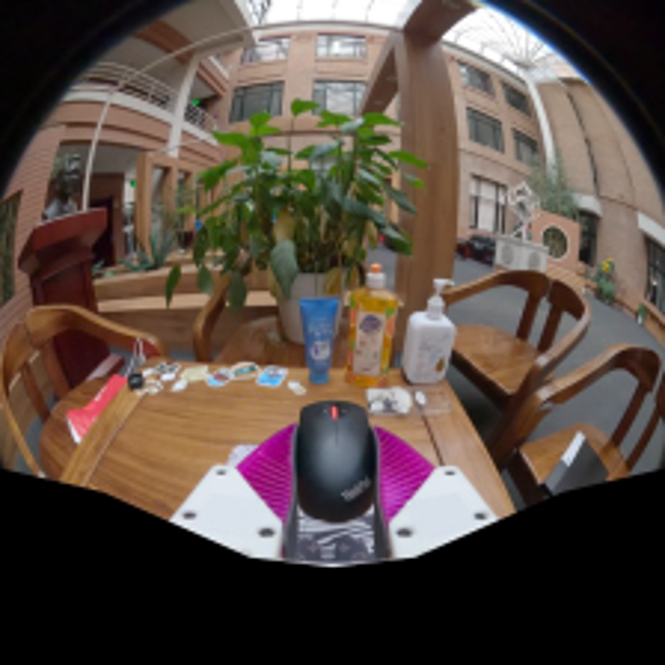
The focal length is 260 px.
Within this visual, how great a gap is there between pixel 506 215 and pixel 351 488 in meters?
8.373

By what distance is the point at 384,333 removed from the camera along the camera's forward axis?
0.433m

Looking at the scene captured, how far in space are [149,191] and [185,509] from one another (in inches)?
234.69

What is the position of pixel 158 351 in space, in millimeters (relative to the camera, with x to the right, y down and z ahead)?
(-516, 60, 642)

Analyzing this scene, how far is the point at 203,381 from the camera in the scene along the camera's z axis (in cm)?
46.4

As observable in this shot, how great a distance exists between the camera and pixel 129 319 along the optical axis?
144.8cm

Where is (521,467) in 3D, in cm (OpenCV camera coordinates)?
(47.2, 34.1, 44.6)

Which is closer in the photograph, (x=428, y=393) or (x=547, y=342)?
(x=428, y=393)

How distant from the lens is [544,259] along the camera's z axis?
4.129 m

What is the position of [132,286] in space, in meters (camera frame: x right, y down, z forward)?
(-1.872, -0.421, 1.845)

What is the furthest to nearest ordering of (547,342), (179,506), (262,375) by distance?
(547,342) > (262,375) > (179,506)

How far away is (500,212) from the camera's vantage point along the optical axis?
579.1cm

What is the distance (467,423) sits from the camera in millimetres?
375

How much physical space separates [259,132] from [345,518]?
40.79 inches

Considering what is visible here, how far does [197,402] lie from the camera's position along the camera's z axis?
0.409 m

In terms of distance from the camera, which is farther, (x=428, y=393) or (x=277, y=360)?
(x=277, y=360)

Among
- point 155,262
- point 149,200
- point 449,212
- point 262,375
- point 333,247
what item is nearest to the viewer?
point 262,375

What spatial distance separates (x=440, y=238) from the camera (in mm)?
1388

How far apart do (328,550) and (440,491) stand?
21.2 cm

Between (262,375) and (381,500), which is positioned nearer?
(381,500)

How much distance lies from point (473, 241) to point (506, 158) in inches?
134.12

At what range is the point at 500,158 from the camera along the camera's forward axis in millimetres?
5046

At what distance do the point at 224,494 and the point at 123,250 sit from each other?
6522 millimetres
